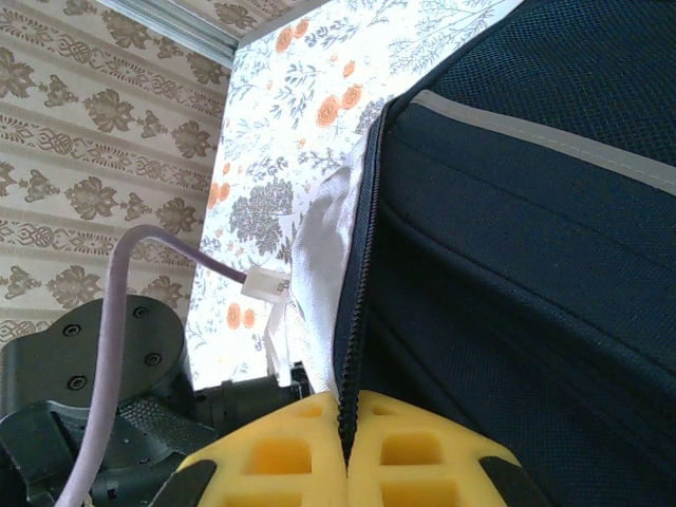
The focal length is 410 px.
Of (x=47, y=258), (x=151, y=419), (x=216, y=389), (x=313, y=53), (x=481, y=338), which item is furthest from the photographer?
(x=47, y=258)

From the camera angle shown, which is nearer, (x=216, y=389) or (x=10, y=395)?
(x=10, y=395)

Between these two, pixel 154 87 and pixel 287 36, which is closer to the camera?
pixel 287 36

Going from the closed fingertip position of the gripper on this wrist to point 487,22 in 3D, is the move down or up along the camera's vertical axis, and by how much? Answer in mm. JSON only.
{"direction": "up", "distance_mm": 239}

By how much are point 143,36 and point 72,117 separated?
181 millimetres

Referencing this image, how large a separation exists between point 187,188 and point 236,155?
0.503ft

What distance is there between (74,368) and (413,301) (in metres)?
0.131

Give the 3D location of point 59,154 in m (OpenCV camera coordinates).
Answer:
(-0.420, -0.147, 0.608)

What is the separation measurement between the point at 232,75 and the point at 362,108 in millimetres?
350

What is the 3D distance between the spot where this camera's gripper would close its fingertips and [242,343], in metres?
0.494

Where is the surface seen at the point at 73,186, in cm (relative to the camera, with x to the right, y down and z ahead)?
(-40.9, -10.2, 62.4)

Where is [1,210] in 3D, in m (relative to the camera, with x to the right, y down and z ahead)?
(-0.473, -0.059, 0.568)

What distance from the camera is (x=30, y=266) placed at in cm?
59.6

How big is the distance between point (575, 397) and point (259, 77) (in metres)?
0.635

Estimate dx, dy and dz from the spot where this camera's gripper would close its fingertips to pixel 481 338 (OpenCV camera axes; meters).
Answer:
(0.043, -0.009, 0.037)

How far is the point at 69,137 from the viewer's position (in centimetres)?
61.4

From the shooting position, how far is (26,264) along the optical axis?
0.593m

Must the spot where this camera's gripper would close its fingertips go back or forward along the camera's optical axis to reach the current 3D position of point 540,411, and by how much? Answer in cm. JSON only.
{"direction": "forward", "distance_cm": 1.9}

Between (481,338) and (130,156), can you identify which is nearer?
(481,338)

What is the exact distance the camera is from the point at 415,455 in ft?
0.239

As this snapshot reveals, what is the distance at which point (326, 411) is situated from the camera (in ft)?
0.264

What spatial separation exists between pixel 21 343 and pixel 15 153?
558 millimetres

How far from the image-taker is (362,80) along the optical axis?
0.464 metres

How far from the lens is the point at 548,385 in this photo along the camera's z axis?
0.115 metres

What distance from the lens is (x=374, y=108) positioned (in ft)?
1.456

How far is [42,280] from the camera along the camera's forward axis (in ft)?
1.993

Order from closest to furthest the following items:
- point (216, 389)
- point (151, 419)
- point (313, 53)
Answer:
point (151, 419) < point (216, 389) < point (313, 53)
